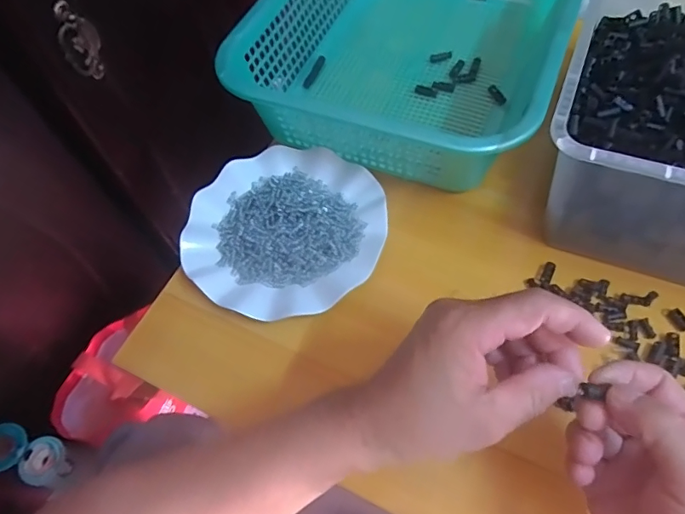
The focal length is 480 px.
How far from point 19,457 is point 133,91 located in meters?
0.523

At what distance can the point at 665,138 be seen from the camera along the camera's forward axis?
0.389 metres

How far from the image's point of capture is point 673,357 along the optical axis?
14.71 inches

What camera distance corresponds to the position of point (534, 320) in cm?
24.8

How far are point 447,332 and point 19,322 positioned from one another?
2.333ft

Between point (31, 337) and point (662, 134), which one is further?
point (31, 337)

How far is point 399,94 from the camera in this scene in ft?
1.783

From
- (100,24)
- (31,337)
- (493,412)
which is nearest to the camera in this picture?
(493,412)

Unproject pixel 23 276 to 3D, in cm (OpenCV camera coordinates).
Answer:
(-46.0, 2.9, 69.8)

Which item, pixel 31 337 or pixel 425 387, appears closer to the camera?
pixel 425 387

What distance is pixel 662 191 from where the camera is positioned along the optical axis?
1.327 feet

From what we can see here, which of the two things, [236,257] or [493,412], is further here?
[236,257]

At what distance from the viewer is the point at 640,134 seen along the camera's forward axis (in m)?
0.395

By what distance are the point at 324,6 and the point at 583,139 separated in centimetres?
34.9

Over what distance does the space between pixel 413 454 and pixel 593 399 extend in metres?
0.106

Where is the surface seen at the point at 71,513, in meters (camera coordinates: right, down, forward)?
(-0.155, 0.147, 0.277)

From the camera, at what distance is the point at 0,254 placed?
65.5 centimetres

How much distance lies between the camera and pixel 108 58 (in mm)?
600

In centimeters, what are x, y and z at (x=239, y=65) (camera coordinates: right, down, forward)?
(-10.0, -18.7, 47.1)

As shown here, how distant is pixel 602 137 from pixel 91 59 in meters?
0.544

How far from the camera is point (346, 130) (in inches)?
17.05

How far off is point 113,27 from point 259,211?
0.333m

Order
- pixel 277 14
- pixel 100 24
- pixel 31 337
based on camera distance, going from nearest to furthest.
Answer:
1. pixel 277 14
2. pixel 100 24
3. pixel 31 337
